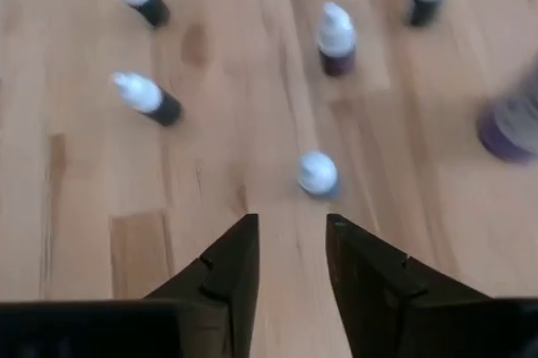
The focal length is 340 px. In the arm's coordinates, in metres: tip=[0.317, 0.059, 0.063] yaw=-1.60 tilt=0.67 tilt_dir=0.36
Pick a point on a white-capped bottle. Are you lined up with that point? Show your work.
White-capped bottle: at (318, 173)
Where the gripper would land, going straight down: (319, 238)
Offset right in the image: about 0.005 m
Offset up in the image: about 0.024 m
Image right, in the arm's axes = (cos(yaw), sin(yaw)) = (cos(-1.60), sin(-1.60)) = (-0.029, -1.000)
Image up, in the arm's axes = (-sin(yaw), cos(yaw)) = (1.000, -0.029)
Move = offset right * image right + offset up * image up = 0.005 * (-0.029, -1.000) + 0.024 * (1.000, -0.029) = (0.024, -0.006) m
New position = tip + move = (0.317, 0.059) + (0.024, -0.006) = (0.341, 0.053) m
Length of the move = sqrt(0.024^2 + (-0.006)^2) = 0.025 m
Lined up (within 0.02 m)? 0.025 >= 0.02, so no
